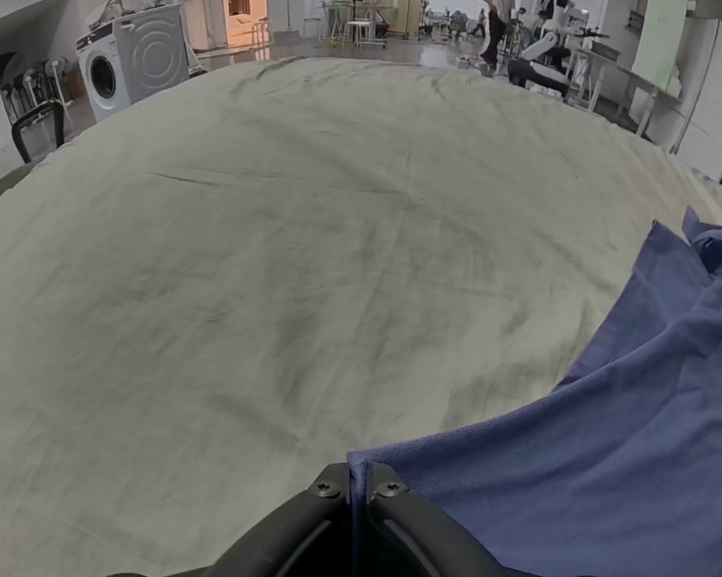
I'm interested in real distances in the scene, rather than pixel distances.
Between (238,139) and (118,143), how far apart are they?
0.770 feet

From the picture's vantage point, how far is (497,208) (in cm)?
25.5

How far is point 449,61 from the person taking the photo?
3761 millimetres

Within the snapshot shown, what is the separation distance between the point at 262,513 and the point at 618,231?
1.188 feet

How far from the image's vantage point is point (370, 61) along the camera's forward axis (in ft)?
2.526

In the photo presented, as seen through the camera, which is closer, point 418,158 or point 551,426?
point 551,426

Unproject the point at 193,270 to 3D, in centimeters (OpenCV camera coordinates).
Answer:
(-10.6, -1.3, 19.3)

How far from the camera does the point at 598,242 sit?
24.1 centimetres

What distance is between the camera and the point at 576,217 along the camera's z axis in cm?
26.3

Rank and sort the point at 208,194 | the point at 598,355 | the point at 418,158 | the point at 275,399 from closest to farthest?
1. the point at 275,399
2. the point at 598,355
3. the point at 208,194
4. the point at 418,158

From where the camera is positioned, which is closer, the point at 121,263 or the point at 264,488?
the point at 264,488

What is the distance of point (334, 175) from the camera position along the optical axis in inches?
10.87

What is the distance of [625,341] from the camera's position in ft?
0.542

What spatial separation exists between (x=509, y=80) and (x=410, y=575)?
425.8cm

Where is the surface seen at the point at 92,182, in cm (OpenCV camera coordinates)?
(-31.7, -13.7, 29.7)

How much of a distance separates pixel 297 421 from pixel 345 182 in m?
0.199

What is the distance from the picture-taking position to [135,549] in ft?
0.277

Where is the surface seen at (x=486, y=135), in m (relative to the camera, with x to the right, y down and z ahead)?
(0.161, -0.203, 0.385)

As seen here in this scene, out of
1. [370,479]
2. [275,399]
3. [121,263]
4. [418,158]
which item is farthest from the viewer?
[418,158]

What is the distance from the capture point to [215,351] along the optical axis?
0.504ft

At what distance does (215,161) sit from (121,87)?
213.6cm

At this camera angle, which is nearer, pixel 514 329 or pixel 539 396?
pixel 539 396

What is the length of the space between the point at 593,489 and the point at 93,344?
0.280 m
